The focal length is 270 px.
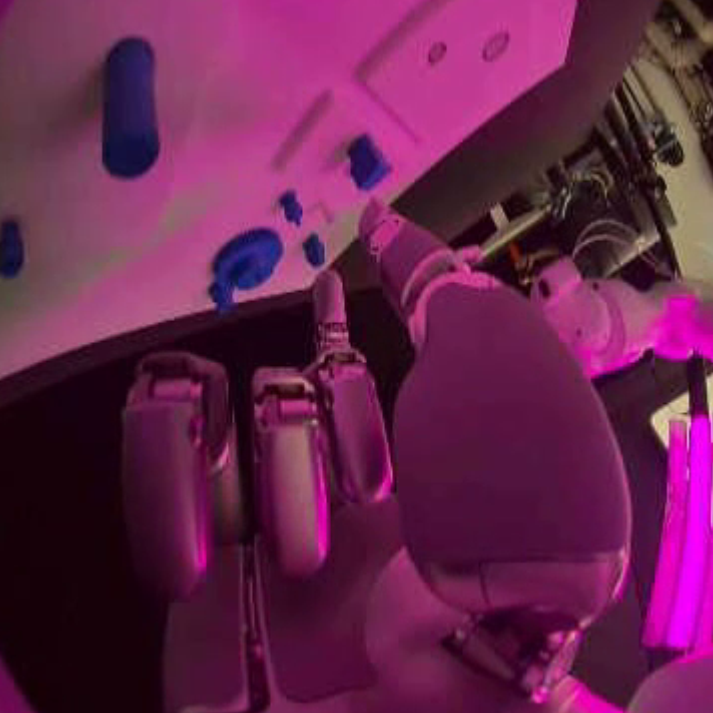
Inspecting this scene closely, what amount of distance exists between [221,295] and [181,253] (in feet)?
0.20

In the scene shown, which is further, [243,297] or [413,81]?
[243,297]

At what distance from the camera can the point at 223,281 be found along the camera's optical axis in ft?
0.68

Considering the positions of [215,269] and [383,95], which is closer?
[383,95]

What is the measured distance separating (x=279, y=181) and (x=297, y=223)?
2.9 centimetres

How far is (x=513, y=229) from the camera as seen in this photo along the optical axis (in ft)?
4.24

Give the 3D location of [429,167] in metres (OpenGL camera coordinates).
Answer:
(0.074, 0.160, -0.249)

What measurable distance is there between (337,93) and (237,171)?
6.8cm

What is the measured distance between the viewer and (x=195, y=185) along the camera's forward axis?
124 mm

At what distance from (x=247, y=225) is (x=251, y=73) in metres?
0.10

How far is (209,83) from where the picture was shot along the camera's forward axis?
0.08 metres

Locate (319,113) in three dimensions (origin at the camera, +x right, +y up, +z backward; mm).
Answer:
(-24, 107, -126)

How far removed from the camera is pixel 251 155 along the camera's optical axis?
13.3 centimetres

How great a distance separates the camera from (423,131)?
182mm

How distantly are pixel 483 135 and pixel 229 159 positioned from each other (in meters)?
0.25

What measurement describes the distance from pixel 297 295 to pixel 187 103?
30.8 cm

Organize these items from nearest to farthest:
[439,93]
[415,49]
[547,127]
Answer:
[415,49]
[439,93]
[547,127]

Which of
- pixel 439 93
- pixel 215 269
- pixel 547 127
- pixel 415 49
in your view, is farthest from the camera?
pixel 547 127

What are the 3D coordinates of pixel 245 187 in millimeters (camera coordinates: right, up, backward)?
(-73, 85, -153)

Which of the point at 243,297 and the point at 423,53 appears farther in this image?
the point at 243,297

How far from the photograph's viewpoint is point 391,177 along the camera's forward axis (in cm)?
23.0

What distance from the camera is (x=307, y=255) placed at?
265 millimetres

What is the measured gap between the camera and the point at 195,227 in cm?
15.4
